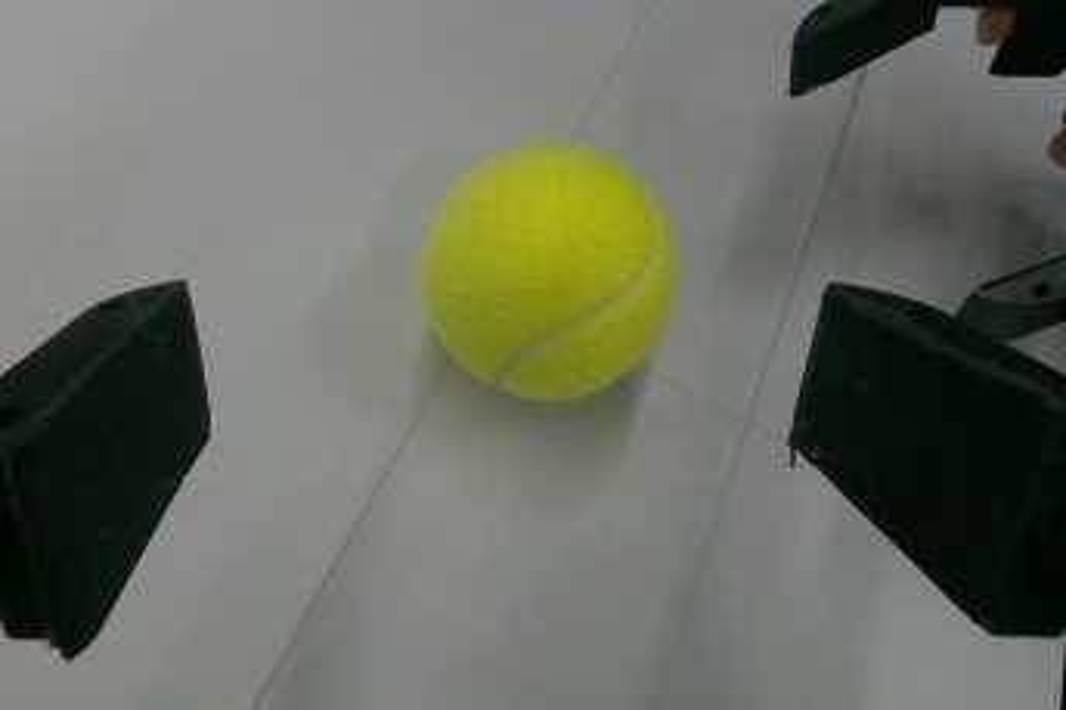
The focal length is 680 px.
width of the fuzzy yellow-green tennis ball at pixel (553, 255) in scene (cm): 6.2
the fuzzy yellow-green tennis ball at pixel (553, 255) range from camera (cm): 15.3
